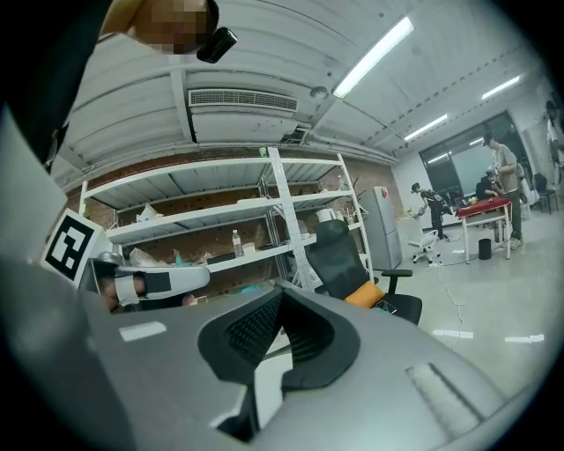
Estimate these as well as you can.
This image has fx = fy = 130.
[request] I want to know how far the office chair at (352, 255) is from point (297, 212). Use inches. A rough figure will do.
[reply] Roughly 43 in
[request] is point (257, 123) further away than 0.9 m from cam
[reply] Yes
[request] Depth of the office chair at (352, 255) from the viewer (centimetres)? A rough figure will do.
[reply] Roughly 96 cm
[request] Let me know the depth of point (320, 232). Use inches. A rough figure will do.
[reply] Roughly 35 in
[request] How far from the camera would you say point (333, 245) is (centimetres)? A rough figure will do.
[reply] Roughly 95 cm
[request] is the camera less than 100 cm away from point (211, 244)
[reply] No
